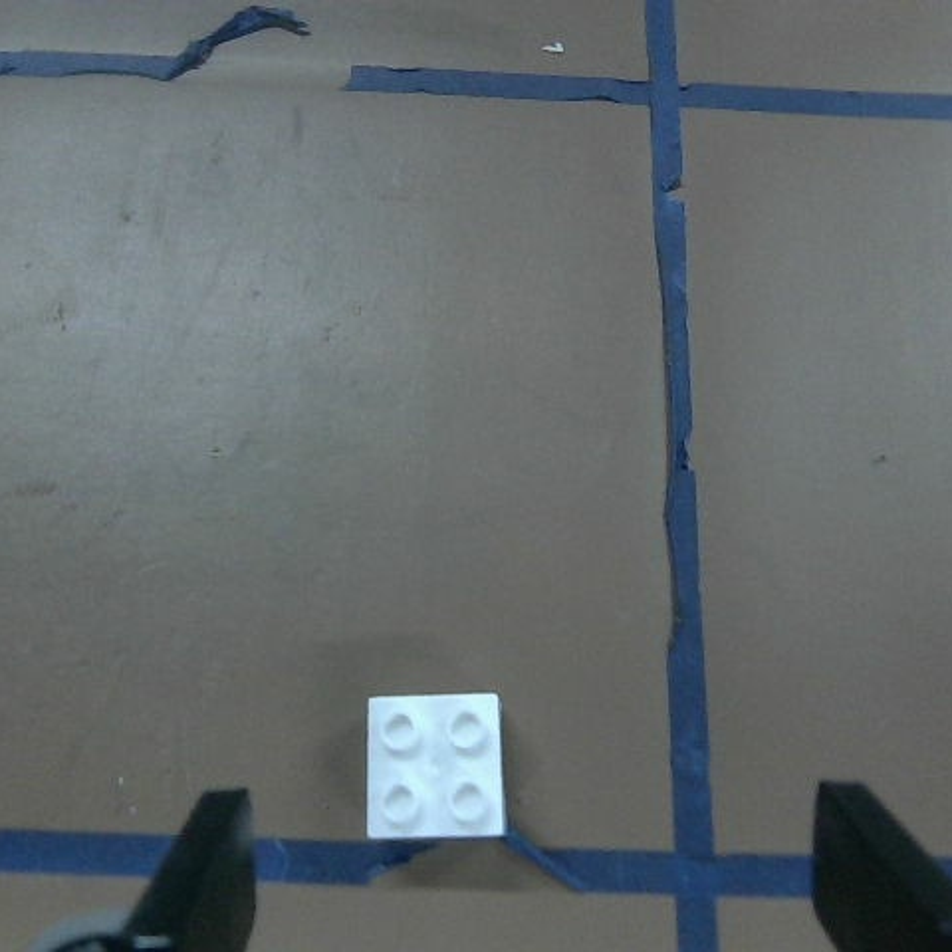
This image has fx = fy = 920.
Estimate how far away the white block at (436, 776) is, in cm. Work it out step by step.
Physical size ≈ 3.2 cm
Edge pixels: (436, 697), (436, 837)
Apparent size = 837 - 697 = 140 px
Depth = focal length * physical size / apparent size = 920 * 3.2 / 140 = 21.0 cm
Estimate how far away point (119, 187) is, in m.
0.288
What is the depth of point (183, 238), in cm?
28.3
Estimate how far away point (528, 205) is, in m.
0.290
